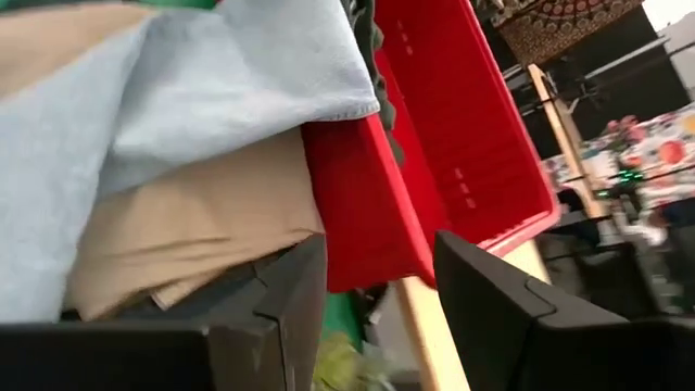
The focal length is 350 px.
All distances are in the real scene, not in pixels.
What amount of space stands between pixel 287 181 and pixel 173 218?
0.410ft

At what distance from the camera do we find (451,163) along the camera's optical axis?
27.72 inches

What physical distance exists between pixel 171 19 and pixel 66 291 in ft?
0.807

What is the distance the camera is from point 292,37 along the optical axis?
336 millimetres

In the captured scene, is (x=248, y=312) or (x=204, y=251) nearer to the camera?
(x=248, y=312)

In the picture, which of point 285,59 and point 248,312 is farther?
point 285,59

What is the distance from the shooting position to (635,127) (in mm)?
1973

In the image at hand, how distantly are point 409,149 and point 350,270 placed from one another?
393 mm

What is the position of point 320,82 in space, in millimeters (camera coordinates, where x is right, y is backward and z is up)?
(-25, -322, 105)

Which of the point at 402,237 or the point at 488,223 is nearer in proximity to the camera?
the point at 402,237

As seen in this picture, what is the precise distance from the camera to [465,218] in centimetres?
69.3

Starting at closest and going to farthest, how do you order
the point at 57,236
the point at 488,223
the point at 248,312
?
the point at 248,312, the point at 57,236, the point at 488,223

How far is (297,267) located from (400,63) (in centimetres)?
76.0

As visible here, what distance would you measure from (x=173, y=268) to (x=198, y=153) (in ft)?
0.321

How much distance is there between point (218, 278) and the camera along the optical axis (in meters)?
0.325

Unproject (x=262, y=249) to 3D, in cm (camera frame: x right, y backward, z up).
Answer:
(-8.6, -34.8, -5.3)

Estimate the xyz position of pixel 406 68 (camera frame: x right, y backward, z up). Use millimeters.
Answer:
(126, -754, 275)

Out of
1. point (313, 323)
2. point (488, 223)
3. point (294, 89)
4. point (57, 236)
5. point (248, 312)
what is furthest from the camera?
point (488, 223)

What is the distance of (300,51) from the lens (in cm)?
33.1

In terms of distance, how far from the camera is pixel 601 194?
1671mm

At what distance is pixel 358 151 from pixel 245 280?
172 mm

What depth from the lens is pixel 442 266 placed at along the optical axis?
0.330 feet

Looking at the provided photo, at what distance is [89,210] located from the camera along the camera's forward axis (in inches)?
9.42
